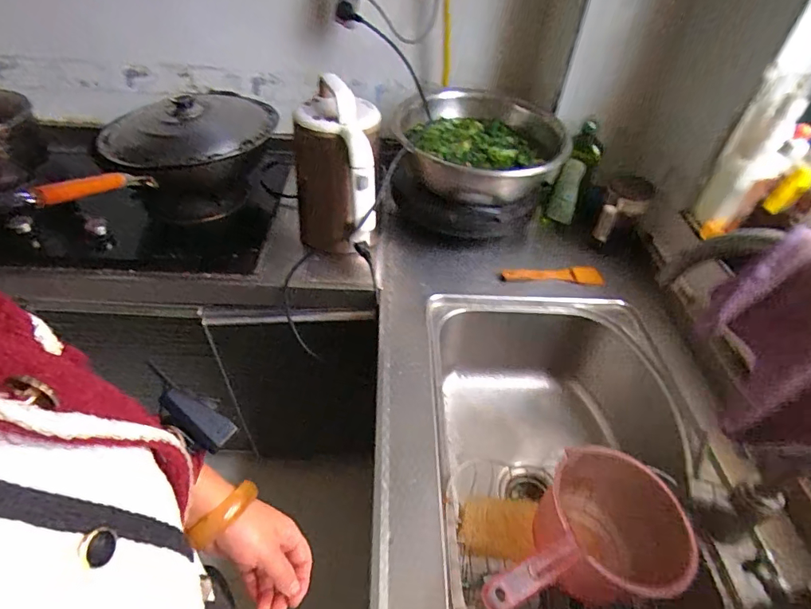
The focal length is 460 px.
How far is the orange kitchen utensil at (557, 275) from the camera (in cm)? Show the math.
Opposite edges: (499, 274), (603, 278)
Real span ≈ 20.6 cm
Apparent span = √((603 - 499)² + (278 - 274)²) = 104 px
Distance = focal length · real span / apparent span = 460 · 20.6 / 104 = 91.1 cm
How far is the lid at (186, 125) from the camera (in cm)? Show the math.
Opposite edges: (95, 148), (278, 112)
Real span ≈ 36.5 cm
Apparent span = √((278 - 95)² + (148 - 112)²) = 187 px
Distance = focal length · real span / apparent span = 460 · 36.5 / 187 = 89.8 cm
